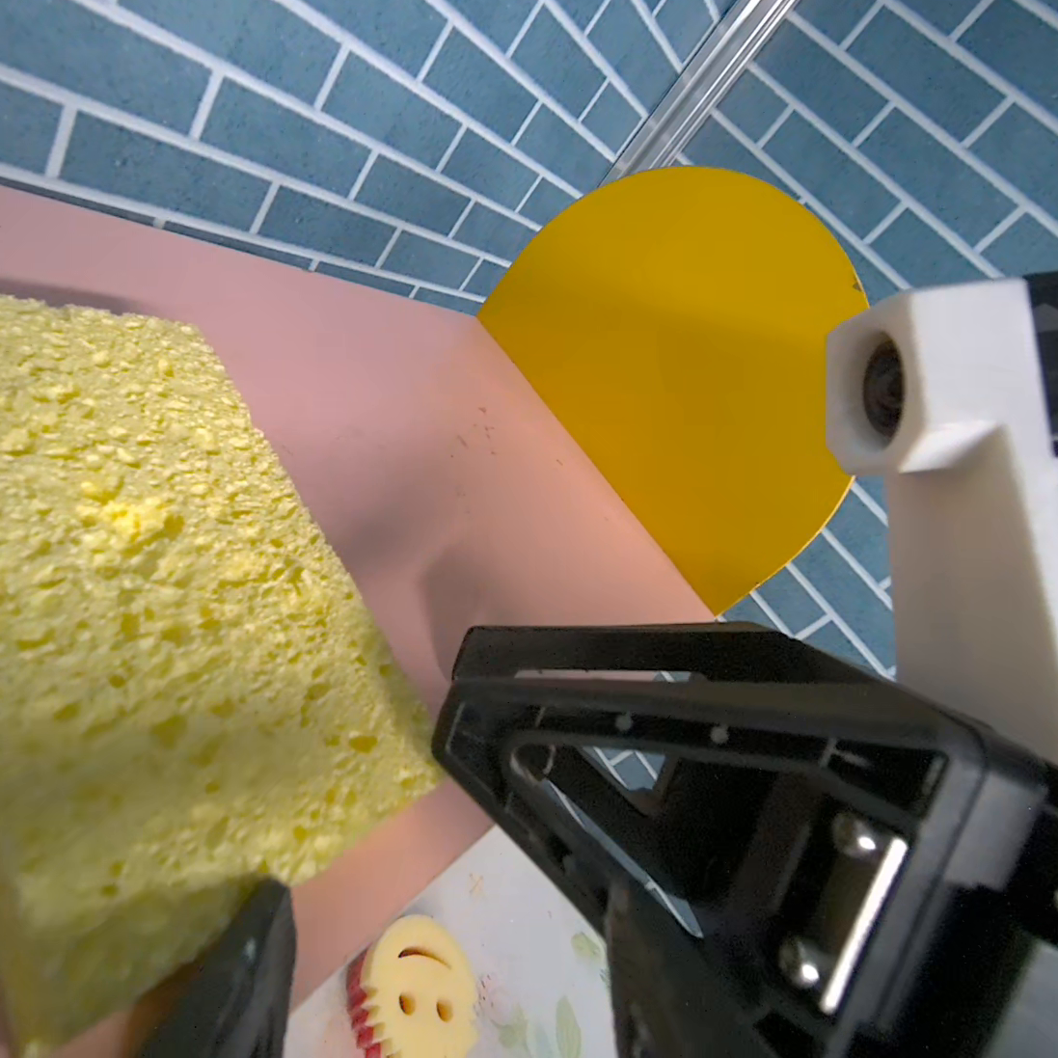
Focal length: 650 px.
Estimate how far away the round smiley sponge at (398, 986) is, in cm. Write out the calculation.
True size: about 10.6 cm
Edges: (346, 986), (476, 986)
Size in the image = 476 - 346 = 130 px
Distance from the camera = focal length * true size / size in the image = 650 * 10.6 / 130 = 53.0 cm
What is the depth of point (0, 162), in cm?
30.6
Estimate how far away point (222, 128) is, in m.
0.36
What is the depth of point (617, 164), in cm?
62.4
